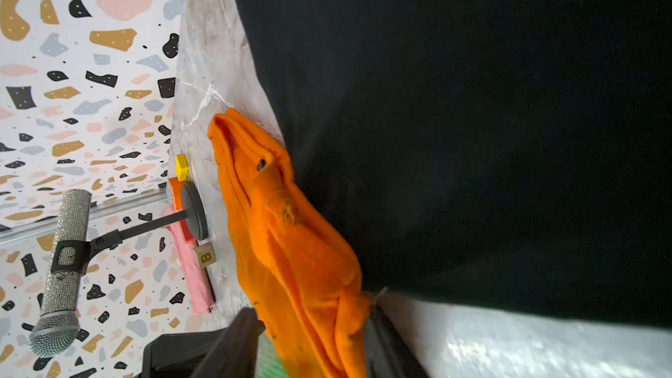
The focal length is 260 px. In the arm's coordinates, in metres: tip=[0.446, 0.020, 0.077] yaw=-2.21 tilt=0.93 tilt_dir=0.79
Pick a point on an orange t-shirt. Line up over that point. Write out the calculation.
Orange t-shirt: pixel (297, 262)
Spot straight below the gripper: (352, 293)
Gap right in the picture ≈ -0.023 m
Gap up in the picture ≈ 0.005 m
Picture right, in the arm's axes = (cos(yaw), sin(yaw)) = (cos(-2.21), sin(-2.21)) = (-0.597, -0.803)
Picture up, in the arm's axes = (-sin(yaw), cos(yaw)) = (0.803, -0.597)
Move = gap right · picture right + gap up · picture up = -0.023 · (-0.597, -0.803) + 0.005 · (0.803, -0.597) = (0.018, 0.015) m
Target = tip + move = (0.446, 0.020) + (0.018, 0.015) = (0.464, 0.035) m
Distance to move = √(0.018² + 0.015²) = 0.023 m
Lined up before moving (within 0.02 m)? 0.023 ≥ 0.02, so no
